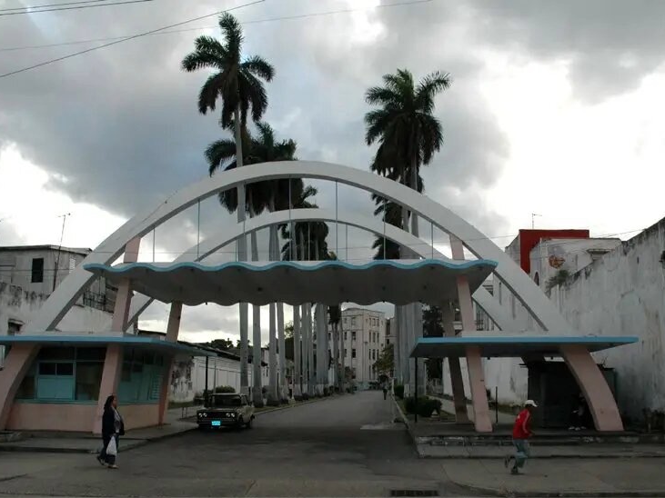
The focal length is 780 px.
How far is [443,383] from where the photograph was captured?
79644 mm

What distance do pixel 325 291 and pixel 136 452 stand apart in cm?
846

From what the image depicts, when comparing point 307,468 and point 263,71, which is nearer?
point 307,468

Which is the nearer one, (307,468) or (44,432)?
(307,468)

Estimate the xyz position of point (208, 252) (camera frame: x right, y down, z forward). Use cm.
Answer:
(-492, 13, 3081)

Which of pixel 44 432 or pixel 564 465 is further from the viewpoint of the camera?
pixel 44 432

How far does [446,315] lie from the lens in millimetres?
28644

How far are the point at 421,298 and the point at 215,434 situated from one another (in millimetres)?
8764

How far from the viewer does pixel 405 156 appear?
156 feet

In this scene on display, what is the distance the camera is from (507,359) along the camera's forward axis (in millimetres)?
45065

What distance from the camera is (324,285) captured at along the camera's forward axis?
25776mm

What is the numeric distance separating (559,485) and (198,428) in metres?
17.3

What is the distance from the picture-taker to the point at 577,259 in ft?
133

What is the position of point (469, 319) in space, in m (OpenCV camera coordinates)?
(4.00, 2.05, 22.91)

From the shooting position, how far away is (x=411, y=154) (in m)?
47.2

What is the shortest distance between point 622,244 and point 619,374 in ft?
15.2

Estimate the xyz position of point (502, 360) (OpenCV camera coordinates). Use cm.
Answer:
(1006, 660, 4663)

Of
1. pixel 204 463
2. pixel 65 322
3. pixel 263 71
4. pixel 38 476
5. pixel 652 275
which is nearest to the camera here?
pixel 38 476

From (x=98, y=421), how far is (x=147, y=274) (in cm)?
482

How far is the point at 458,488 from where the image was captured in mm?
15110

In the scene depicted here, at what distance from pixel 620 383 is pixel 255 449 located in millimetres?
12987

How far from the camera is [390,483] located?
15.6m

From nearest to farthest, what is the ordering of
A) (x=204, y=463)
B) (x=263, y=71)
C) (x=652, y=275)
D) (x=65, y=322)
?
(x=204, y=463)
(x=652, y=275)
(x=65, y=322)
(x=263, y=71)
